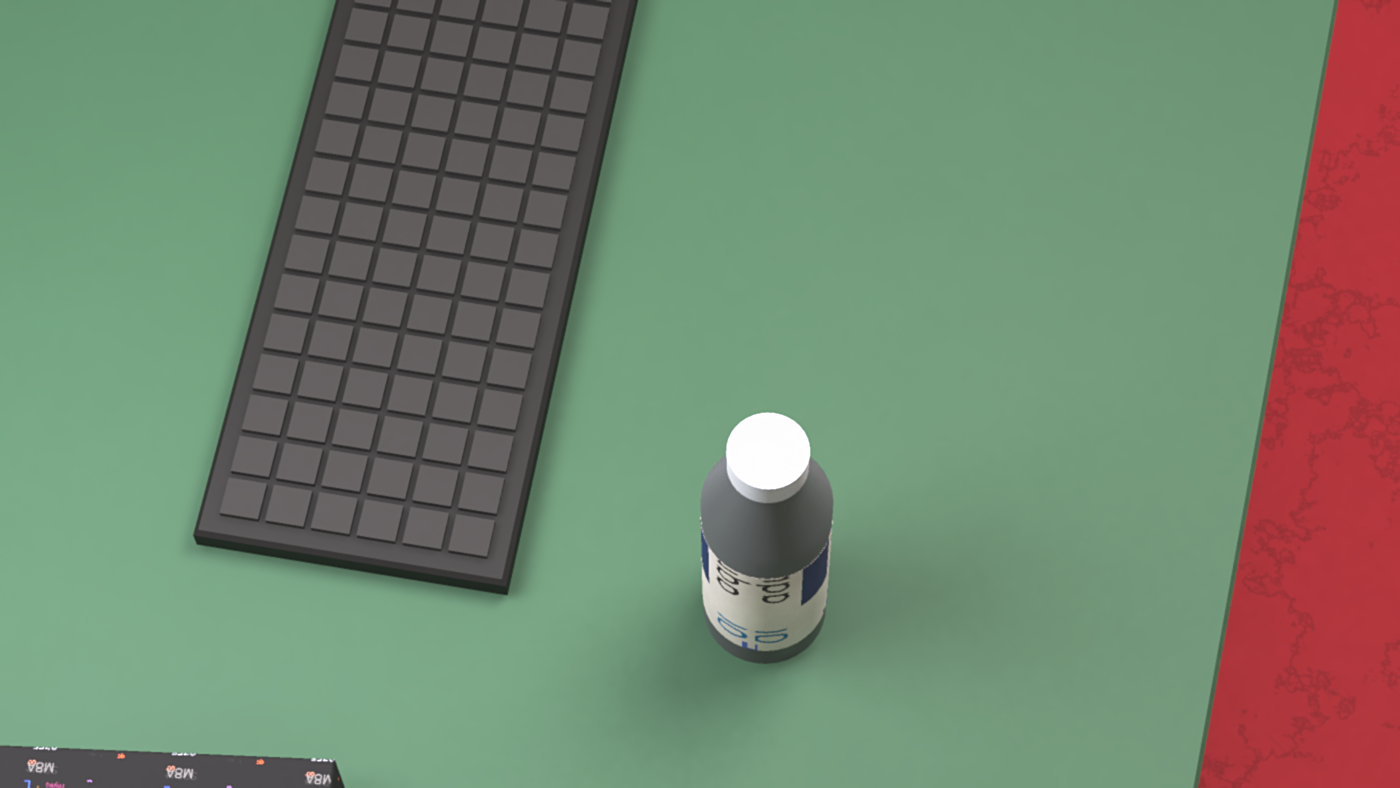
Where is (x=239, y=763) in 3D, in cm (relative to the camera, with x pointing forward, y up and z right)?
(120.8, -14.1, -17.6)

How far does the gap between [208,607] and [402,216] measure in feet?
0.613

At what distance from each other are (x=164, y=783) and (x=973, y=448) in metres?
0.358

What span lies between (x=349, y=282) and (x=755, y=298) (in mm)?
172

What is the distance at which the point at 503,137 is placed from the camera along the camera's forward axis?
1356mm

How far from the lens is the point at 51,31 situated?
1.401 metres

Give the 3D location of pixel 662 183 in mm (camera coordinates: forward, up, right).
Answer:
(1365, 91, -16)

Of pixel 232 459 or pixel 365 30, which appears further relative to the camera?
pixel 365 30

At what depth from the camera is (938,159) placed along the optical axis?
136.9cm

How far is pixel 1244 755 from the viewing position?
2219 millimetres

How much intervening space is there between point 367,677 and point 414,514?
0.068 m

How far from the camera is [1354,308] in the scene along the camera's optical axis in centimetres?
236.8

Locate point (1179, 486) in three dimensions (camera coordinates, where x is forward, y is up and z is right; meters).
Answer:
(1.302, -0.038, 0.198)

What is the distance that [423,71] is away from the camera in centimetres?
137.4

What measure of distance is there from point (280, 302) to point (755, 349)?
20.0 centimetres

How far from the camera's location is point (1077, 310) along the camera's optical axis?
133.7 centimetres

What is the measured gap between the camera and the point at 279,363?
1.311 m

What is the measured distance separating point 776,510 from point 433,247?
250mm

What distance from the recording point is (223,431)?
4.272ft

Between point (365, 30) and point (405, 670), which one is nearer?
point (405, 670)
